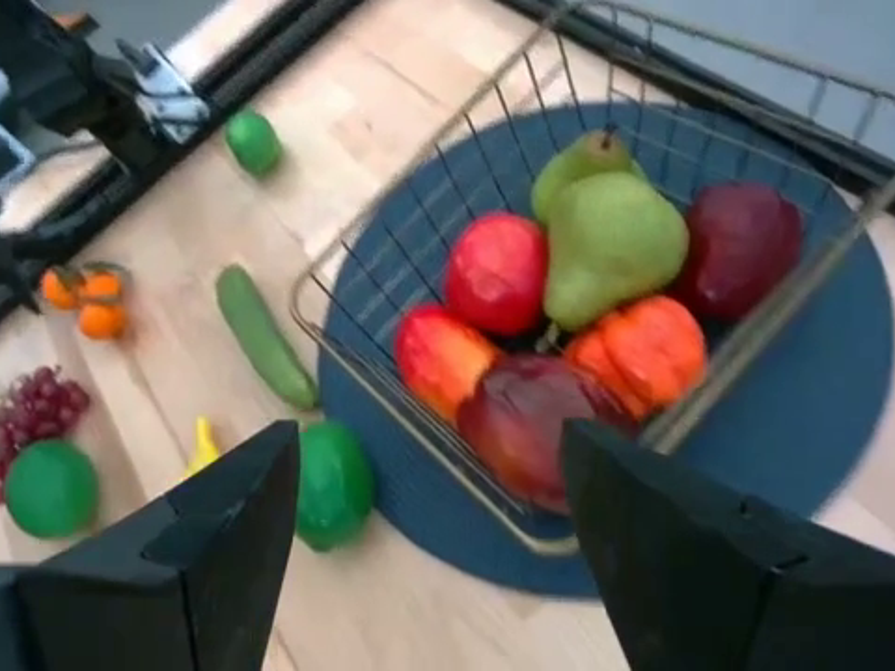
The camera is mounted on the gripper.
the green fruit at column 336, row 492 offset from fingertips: 0.03 meters left, then 0.17 meters down, then 0.23 meters forward.
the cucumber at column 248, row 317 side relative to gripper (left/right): Left.
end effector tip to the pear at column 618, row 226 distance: 0.27 meters.
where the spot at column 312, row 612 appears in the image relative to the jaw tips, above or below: Below.
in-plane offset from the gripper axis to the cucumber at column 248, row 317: 0.11 meters left, then 0.10 meters down.
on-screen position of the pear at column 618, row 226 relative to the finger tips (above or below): Above.
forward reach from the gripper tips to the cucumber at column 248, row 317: 0.38 meters.
